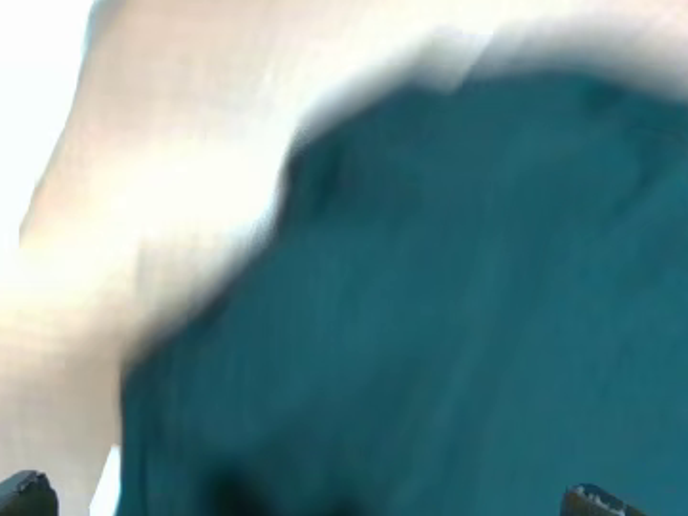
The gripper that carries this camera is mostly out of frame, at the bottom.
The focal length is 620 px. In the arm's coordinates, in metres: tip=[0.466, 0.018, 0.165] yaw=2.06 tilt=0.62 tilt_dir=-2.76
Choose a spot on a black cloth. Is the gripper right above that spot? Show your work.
Black cloth: at (528, 318)
Spot straight below the gripper: (276, 431)
Gap right in the image ≈ 0.112 m
Gap up in the image ≈ 0.050 m
Image right, in the arm's axes = (cos(yaw), sin(yaw)) = (cos(2.06), sin(2.06)) = (-0.470, 0.883)
Image up, in the arm's axes = (-sin(yaw), cos(yaw)) = (-0.883, -0.470)
Move = gap right × image right + gap up × image up = 0.112 × (-0.470, 0.883) + 0.050 × (-0.883, -0.470) = (-0.097, 0.075) m
Goal = tip + move = (0.466, 0.018) + (-0.097, 0.075) = (0.369, 0.093) m
Length of the move = √((-0.097)² + 0.075²) = 0.123 m
Lined up (within 0.02 m)? 0.123 ≥ 0.02, so no
